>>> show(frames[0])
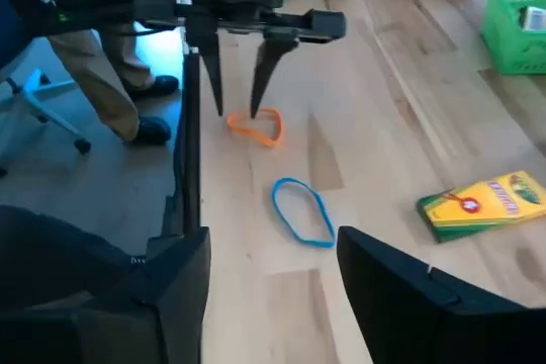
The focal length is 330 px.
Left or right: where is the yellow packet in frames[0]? right
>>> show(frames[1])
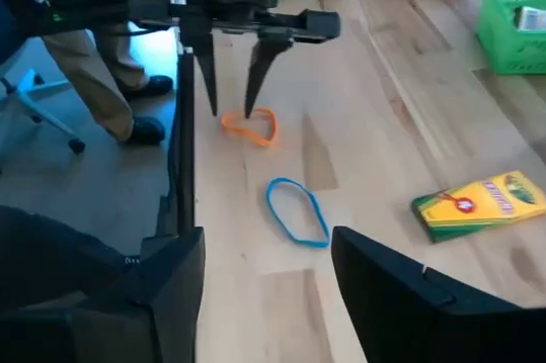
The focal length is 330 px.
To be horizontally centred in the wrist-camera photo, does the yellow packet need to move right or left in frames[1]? left
